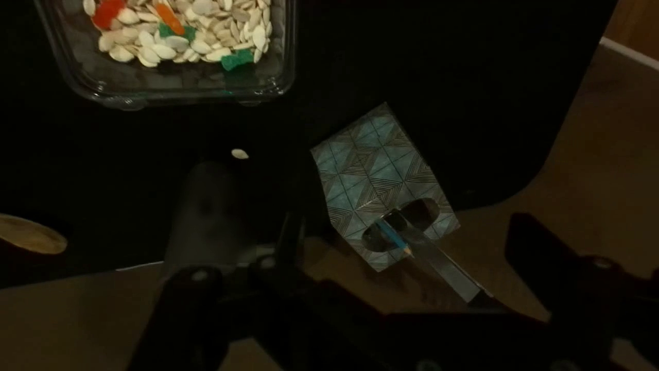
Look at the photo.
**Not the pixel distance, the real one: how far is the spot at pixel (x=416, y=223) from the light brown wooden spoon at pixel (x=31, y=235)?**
approximately 46.0 centimeters

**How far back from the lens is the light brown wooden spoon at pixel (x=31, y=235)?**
approximately 45.9 centimeters

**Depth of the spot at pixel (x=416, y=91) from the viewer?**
approximately 45.0 centimeters

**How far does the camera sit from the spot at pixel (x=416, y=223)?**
approximately 40.9 centimeters

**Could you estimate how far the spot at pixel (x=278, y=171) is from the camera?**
approximately 48.3 centimeters

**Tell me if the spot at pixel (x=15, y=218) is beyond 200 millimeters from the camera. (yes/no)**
yes

